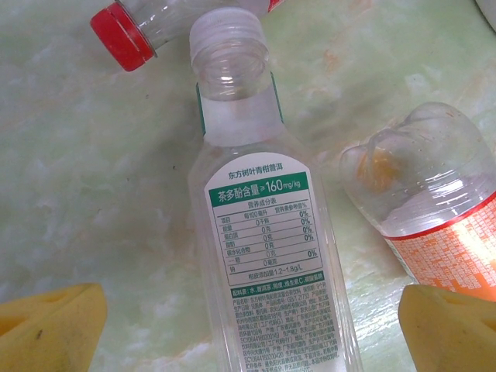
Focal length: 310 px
The depth of the green-and-white label seen at (x=260, y=232) is 0.119 metres.
Measured against the claw, the orange-labelled bottle seen at (x=438, y=213) lies right.
To be level with the orange-labelled bottle seen at (x=438, y=213), the gripper must still advance 0.040 metres.
To line the gripper up with the green-and-white label seen at (x=260, y=232), it needs to move 0.003 metres right.
